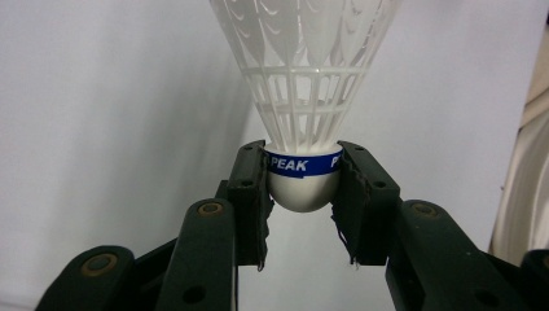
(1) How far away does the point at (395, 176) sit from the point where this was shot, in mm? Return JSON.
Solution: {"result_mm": 189}
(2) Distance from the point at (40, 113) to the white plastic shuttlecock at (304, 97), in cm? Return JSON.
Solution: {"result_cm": 17.3}
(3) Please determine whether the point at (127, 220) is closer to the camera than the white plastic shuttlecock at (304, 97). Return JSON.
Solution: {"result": false}
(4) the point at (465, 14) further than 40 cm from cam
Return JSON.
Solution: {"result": false}
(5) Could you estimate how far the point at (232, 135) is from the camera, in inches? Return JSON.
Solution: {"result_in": 7.0}
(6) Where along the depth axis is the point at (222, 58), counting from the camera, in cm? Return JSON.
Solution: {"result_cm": 17.8}
